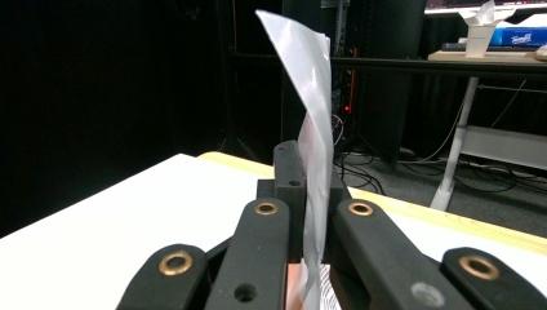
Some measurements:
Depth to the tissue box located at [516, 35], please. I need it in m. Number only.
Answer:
0.969
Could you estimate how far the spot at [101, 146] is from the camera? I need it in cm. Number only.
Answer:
101.4
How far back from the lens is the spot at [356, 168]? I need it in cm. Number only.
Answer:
177.5
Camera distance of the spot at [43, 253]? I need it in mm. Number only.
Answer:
321
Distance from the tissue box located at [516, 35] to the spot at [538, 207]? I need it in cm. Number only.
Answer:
89.7
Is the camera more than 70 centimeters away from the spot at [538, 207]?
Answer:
Yes.
